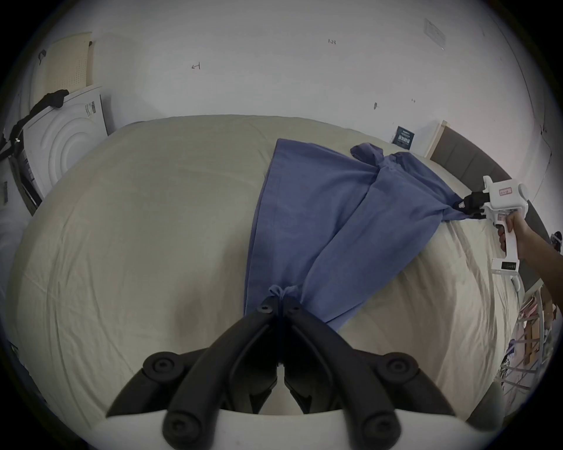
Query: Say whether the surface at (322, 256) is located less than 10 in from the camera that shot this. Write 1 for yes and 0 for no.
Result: 1
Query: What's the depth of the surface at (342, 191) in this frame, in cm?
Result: It's roughly 23.9 cm from the lens.
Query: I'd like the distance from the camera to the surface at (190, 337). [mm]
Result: Roughly 105 mm.
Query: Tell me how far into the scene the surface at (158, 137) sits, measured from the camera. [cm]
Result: The surface at (158, 137) sits about 37.6 cm away.
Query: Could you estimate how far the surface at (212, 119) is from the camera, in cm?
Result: That's 54.9 cm.
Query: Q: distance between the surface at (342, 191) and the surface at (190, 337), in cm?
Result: Roughly 26.0 cm in a straight line.
